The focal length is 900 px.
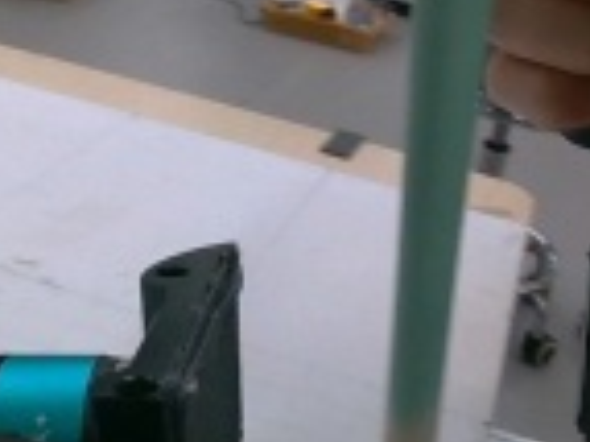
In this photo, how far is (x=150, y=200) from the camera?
468 millimetres

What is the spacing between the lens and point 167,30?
2833 millimetres

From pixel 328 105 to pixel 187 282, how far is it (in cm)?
240.4

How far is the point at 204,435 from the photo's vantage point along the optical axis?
0.085m

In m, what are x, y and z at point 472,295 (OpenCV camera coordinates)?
(0.087, 0.037, 0.435)

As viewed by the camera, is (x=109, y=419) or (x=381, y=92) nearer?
(x=109, y=419)

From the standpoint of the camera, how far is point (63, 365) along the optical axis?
8.5 cm

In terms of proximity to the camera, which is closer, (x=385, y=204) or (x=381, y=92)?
(x=385, y=204)

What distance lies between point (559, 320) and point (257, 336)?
1.430 meters

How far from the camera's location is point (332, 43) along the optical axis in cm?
296.8

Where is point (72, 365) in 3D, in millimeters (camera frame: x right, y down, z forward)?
(-21, 14, 85)

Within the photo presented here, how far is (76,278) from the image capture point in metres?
0.392

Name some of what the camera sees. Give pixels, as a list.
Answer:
- teal handle (447,92)

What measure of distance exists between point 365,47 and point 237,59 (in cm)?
51.9

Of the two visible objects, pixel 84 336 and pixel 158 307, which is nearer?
pixel 158 307

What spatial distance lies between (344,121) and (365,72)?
0.432m

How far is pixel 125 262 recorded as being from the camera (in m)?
0.410

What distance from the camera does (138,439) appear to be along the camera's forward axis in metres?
0.076
